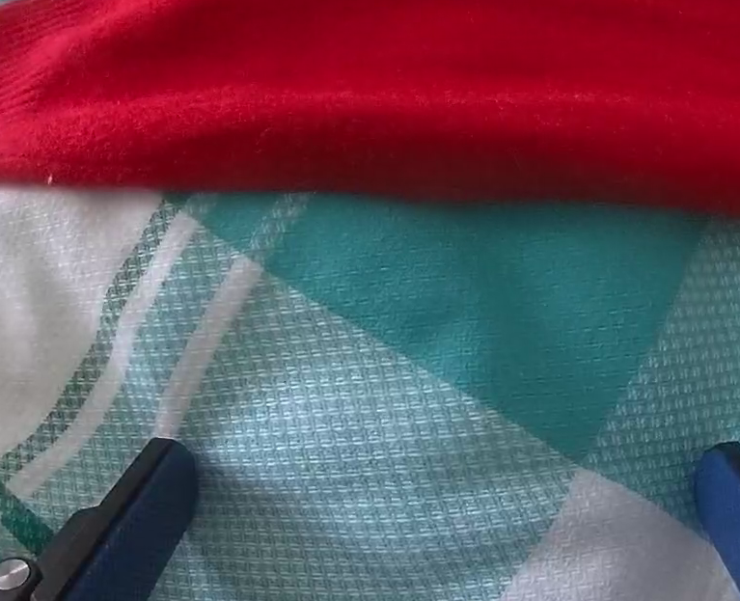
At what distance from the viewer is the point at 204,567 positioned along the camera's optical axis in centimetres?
9.3

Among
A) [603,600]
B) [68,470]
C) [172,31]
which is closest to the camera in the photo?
[603,600]

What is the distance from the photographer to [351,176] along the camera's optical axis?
108mm

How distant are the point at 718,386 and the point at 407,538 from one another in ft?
0.191

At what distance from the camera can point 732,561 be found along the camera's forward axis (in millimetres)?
74

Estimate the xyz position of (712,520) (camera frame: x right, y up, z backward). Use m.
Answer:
(0.054, -0.037, -0.080)

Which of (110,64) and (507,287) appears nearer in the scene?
(507,287)

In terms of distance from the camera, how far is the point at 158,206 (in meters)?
0.112

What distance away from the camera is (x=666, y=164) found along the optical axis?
9.9 centimetres

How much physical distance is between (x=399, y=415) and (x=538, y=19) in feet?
0.292

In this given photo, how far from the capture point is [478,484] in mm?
87

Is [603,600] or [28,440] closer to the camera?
[603,600]

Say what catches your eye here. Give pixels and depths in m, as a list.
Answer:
- checked bedspread (414,370): 0.095 m

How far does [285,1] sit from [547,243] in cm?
8.1

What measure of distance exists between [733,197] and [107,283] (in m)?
0.124

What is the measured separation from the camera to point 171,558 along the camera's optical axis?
95 millimetres

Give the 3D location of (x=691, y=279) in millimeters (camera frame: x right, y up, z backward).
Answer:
(58, 4, -96)

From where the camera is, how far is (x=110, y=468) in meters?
0.101
